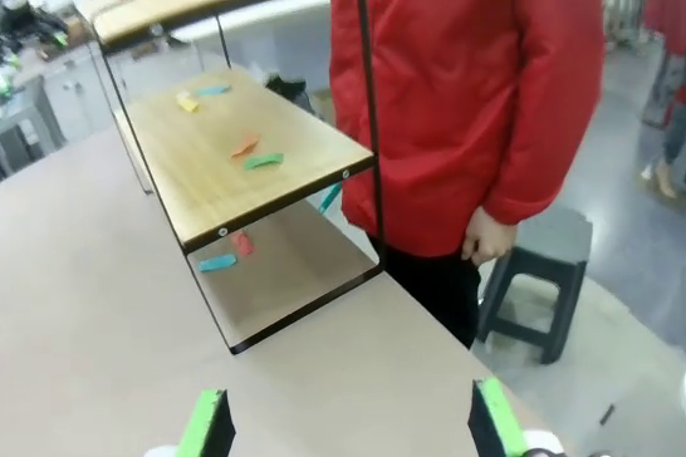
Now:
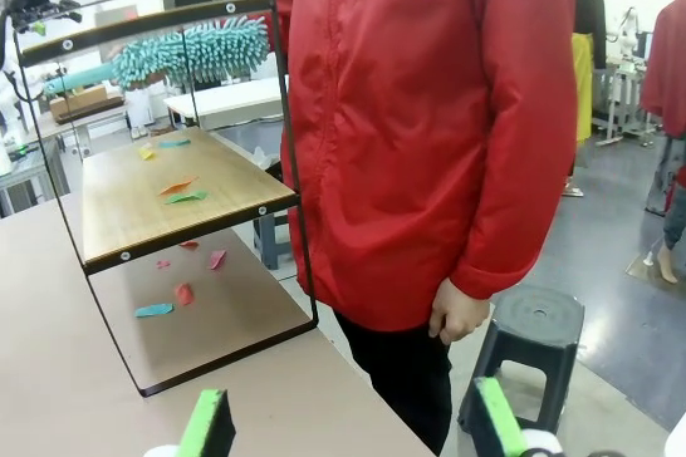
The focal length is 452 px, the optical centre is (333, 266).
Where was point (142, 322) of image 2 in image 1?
[209, 276]
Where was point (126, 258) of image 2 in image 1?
[223, 233]
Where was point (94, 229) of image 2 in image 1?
[178, 204]
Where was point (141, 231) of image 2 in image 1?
[231, 204]
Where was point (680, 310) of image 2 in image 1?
[678, 225]
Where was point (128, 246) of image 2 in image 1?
[225, 222]
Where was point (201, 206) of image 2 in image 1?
[284, 171]
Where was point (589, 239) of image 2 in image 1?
[588, 149]
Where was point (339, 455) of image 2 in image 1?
[431, 393]
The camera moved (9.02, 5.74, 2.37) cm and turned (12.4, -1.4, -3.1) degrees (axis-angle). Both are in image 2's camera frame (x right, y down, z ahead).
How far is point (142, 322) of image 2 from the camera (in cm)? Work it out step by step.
Same point in image 1: (209, 276)
Lens distortion: too large to triangulate
Depth by eye ≈ 53.5 cm
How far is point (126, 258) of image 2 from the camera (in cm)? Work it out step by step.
Same point in image 1: (223, 233)
Lens distortion: too large to triangulate
Depth by eye ≈ 35.9 cm
